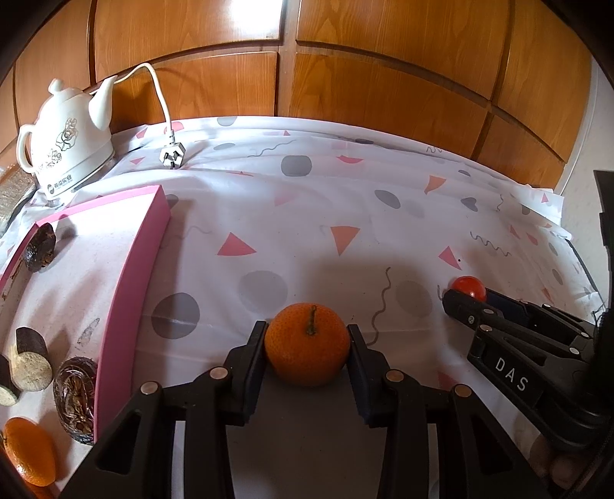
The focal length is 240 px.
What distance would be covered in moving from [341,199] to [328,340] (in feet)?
0.51

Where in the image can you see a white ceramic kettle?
(65,142)

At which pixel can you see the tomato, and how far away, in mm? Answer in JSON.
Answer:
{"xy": [468, 287], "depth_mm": 141}

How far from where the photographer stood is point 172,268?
0.14 m

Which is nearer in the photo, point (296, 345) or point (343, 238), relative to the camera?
point (296, 345)

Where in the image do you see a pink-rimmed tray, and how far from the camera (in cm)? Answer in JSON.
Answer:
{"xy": [132, 276], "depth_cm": 10.4}

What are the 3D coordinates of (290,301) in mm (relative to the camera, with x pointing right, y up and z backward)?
(-8, -20, -136)

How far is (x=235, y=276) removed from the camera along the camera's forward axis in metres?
0.14

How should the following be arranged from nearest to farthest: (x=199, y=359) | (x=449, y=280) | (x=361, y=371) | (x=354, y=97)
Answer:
(x=361, y=371) → (x=199, y=359) → (x=449, y=280) → (x=354, y=97)

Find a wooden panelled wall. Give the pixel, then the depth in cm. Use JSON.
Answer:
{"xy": [307, 69], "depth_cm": 26.4}

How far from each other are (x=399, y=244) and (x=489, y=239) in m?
0.15

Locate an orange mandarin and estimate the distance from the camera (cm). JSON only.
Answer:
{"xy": [307, 344], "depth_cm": 9.1}

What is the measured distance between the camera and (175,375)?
0.09 m

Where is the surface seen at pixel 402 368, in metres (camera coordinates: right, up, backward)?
(0.054, -0.056, -0.114)

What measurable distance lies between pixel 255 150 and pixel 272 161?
0.07 meters

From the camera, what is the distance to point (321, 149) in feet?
0.93

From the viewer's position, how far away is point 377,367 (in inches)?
3.25

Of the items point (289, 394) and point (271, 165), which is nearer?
point (289, 394)

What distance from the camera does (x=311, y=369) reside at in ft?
0.29

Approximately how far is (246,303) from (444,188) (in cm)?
26.0

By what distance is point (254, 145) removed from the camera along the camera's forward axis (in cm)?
28.3

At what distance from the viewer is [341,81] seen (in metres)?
0.28
